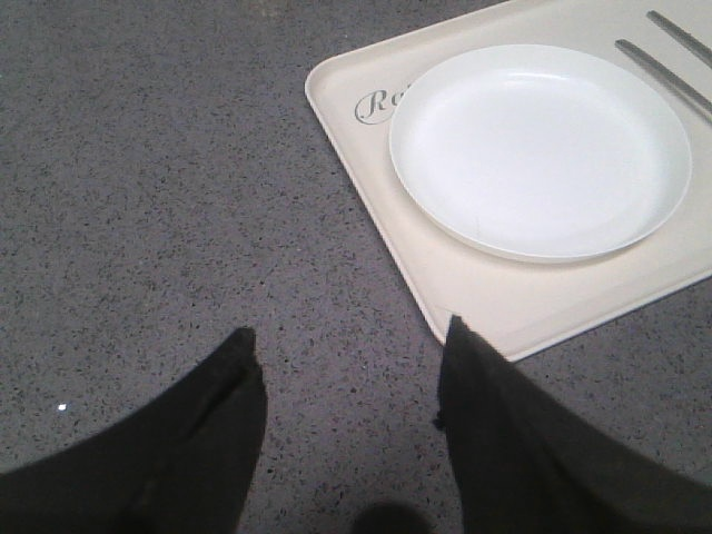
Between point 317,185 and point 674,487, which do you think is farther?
point 317,185

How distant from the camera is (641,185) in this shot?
13.33 inches

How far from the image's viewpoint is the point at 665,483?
0.066m

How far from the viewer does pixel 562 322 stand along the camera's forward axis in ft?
0.970

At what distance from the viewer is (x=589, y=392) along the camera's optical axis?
0.274 meters

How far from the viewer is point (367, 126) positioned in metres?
0.390

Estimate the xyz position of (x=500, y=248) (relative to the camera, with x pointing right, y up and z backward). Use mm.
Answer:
(81, -4, -307)

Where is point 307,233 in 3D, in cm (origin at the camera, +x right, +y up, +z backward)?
(-3.1, 0.6, -34.2)

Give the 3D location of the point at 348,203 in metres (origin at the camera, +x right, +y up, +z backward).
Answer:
(-0.005, 0.025, -0.353)

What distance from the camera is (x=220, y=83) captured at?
0.428m

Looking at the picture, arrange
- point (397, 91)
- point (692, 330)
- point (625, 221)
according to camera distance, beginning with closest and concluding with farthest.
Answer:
point (692, 330)
point (625, 221)
point (397, 91)

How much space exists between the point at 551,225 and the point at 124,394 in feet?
0.849

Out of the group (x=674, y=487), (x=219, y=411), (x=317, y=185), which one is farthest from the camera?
(x=317, y=185)

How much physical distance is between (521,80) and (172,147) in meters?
0.256

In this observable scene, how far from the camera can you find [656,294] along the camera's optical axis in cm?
30.0

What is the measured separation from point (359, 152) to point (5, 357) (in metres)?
0.245

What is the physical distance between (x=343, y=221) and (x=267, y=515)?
169mm

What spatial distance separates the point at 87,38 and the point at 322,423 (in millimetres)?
397

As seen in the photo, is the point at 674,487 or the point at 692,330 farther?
the point at 692,330

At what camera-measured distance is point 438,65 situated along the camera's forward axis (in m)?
0.391

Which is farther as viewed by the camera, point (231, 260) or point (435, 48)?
point (435, 48)

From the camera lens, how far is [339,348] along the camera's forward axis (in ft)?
0.972

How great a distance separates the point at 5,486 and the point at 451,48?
1.392 ft
